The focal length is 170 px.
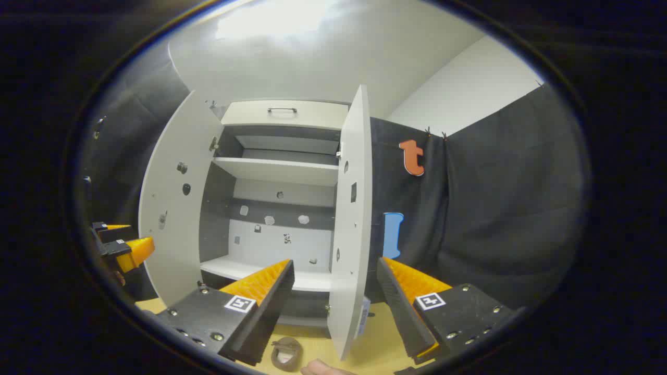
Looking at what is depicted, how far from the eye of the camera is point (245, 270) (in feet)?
1.672

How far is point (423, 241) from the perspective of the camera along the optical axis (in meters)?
0.863

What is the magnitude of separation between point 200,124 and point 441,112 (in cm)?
175.8

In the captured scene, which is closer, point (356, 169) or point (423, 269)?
point (356, 169)

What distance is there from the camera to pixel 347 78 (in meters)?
1.550

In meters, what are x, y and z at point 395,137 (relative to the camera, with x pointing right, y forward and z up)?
(0.401, 0.992, 0.406)

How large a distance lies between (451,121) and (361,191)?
4.641 ft

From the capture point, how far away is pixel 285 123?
55.0cm

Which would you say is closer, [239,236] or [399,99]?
[239,236]

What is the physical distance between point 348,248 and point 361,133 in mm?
254

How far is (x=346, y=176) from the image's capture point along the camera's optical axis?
0.406 meters

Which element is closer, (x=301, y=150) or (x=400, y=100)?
(x=301, y=150)

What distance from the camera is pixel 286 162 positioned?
1.779ft

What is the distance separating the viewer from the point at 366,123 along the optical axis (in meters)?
0.297

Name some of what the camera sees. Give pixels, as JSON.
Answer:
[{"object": "brown shoe", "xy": [285, 355]}]

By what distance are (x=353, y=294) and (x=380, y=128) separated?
1046mm

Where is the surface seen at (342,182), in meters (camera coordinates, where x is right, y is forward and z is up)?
(0.022, 0.441, 0.029)

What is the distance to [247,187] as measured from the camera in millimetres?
734
